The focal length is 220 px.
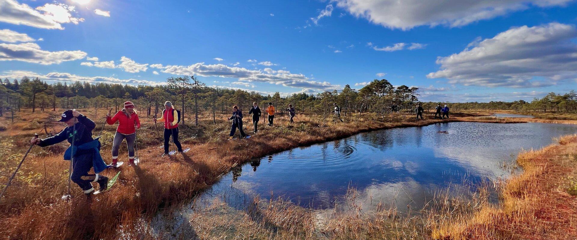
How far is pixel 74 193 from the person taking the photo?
484 cm

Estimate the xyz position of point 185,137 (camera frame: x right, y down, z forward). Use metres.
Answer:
(-7.35, 1.24, 15.45)

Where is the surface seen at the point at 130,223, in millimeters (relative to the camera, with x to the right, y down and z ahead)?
(-3240, 2114, 4418)

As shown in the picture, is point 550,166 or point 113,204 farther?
point 550,166

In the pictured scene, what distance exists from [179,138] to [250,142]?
590cm

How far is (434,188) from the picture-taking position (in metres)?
7.14

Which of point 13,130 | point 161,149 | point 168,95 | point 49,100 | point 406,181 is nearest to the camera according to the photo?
point 406,181

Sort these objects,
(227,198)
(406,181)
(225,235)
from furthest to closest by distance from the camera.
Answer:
(406,181)
(227,198)
(225,235)

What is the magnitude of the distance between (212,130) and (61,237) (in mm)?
14265

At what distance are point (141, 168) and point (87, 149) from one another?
2585mm

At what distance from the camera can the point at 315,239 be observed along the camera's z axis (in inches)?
175

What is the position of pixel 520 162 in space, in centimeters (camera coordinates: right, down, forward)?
(1093, 202, 1017)

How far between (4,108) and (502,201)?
51068 millimetres

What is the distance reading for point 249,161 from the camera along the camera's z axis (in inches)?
410

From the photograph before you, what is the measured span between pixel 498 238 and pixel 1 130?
80.5 ft

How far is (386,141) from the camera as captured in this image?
16312 mm

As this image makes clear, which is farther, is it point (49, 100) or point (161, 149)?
point (49, 100)

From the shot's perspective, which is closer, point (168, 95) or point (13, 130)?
point (13, 130)

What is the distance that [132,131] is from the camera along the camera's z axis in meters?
7.22

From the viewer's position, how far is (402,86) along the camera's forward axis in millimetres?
52250

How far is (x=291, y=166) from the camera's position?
9.50 m

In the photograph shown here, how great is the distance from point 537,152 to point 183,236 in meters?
16.5

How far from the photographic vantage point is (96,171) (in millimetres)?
4836
